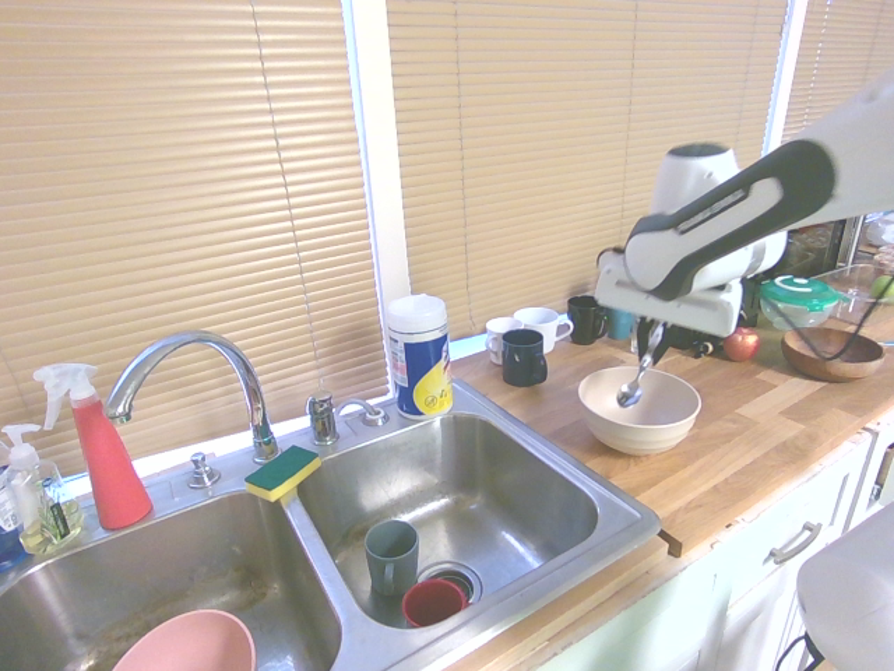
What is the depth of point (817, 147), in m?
0.439
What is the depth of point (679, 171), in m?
0.656
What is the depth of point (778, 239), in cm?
61.2
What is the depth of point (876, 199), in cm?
43.0
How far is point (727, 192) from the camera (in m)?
0.505
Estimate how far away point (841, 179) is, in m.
0.431
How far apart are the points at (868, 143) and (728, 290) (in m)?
0.318
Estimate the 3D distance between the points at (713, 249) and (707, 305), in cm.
25.4
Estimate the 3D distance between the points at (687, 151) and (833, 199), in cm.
25.1
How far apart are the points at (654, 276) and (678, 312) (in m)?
0.213
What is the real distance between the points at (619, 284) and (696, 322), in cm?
11.8
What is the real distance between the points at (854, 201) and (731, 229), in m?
0.095
